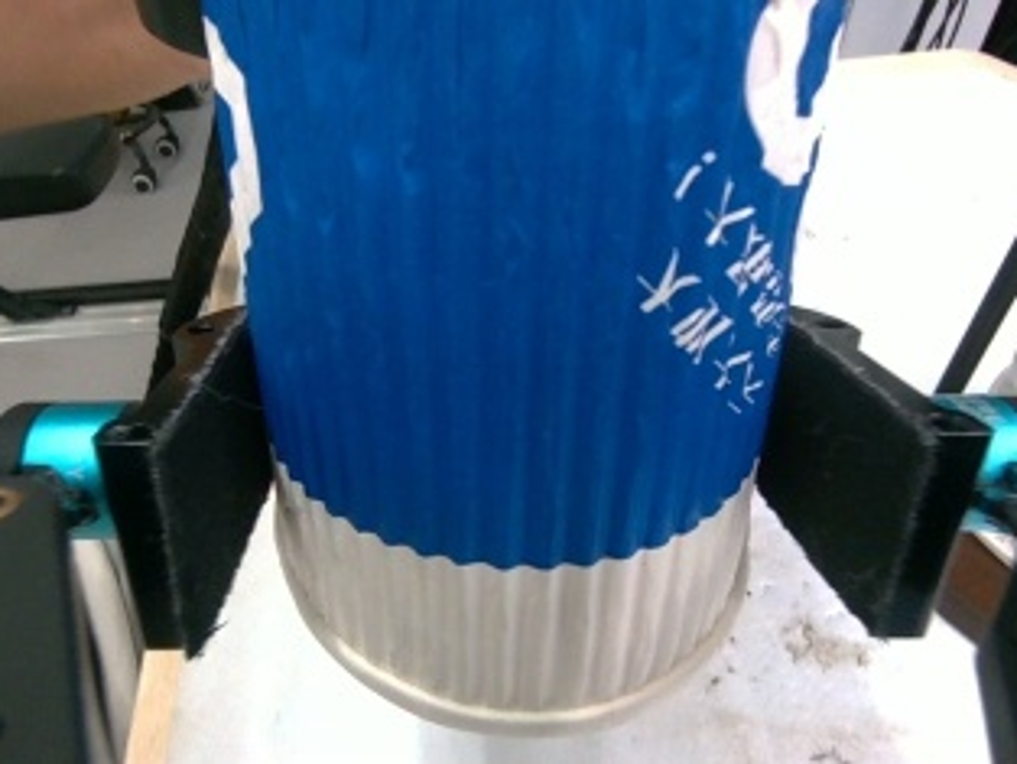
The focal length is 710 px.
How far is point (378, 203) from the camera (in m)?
0.07
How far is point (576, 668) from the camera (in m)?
0.09
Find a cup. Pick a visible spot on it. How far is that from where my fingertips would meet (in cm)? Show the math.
Where the fingertips would meet: pixel (507, 430), depth ≈ 11.2 cm
Cup: pixel (521, 170), depth ≈ 6.7 cm
Ahead = object depth − fingertip depth = 6.7 − 11.2 = -4.5 cm
Right of the fingertips ≈ -0.2 cm
Down from the fingertips ≈ -2.7 cm
Total distance = √(ahead² + right² + down²) = √((-4.5)² + (-0.2)² + (-2.7)²) = 5.3 cm
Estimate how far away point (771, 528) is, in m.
0.22
